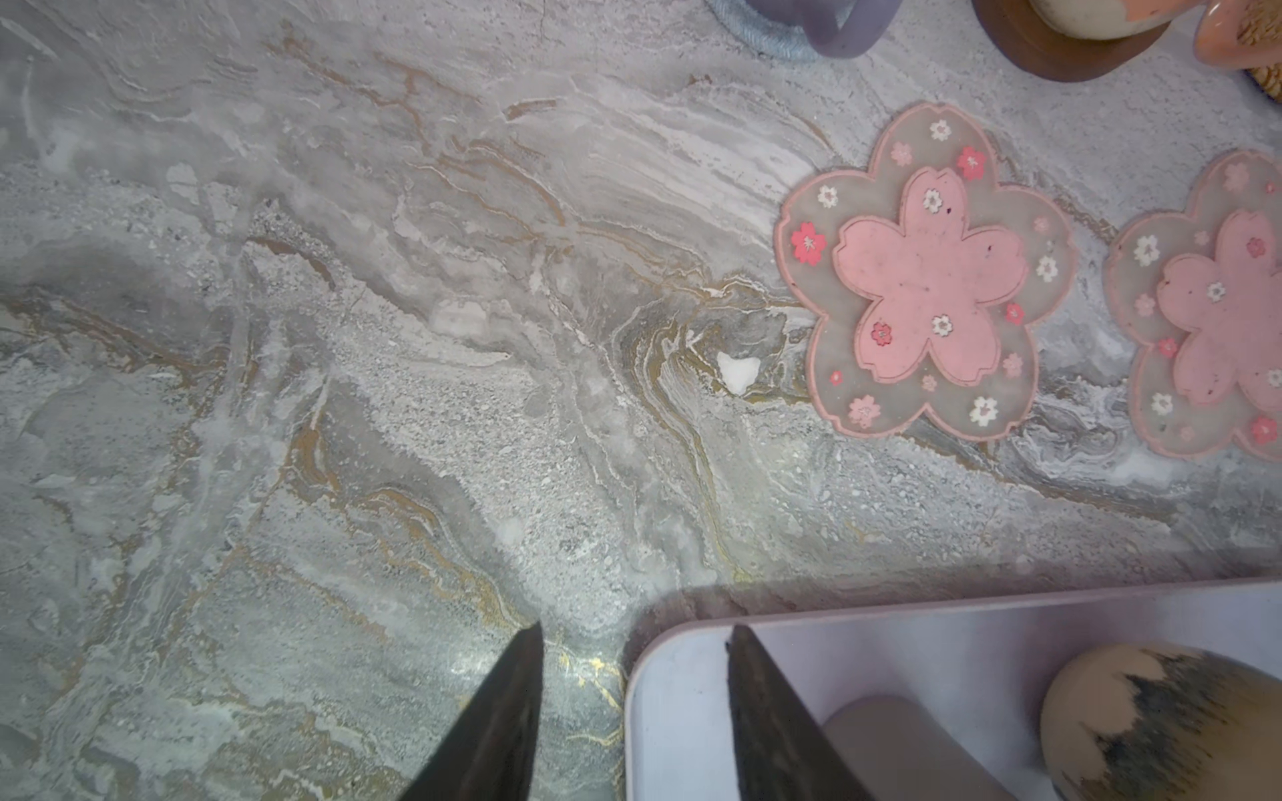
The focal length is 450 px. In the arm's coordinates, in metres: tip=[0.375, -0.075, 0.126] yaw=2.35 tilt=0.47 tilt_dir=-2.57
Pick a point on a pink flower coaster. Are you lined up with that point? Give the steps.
Pink flower coaster: at (928, 257)
Where the gripper would land: (605, 509)
Offset right in the picture ≈ 0.158 m
Offset up in the picture ≈ 0.112 m
Picture right, in the arm's axes = (cos(yaw), sin(yaw)) = (cos(2.35), sin(2.35)) = (-0.703, 0.711)
Picture up, in the arm's axes = (-sin(yaw), cos(yaw)) = (-0.711, -0.703)
Move = offset right × picture right + offset up × picture up = 0.158 × (-0.703, 0.711) + 0.112 × (-0.711, -0.703) = (-0.191, 0.034) m
Target = tip + move = (0.375, -0.075) + (-0.191, 0.034) = (0.184, -0.041) m
Distance to move = √((-0.191)² + 0.034²) = 0.194 m
Lined up (within 0.02 m)? 0.194 ≥ 0.02, so no
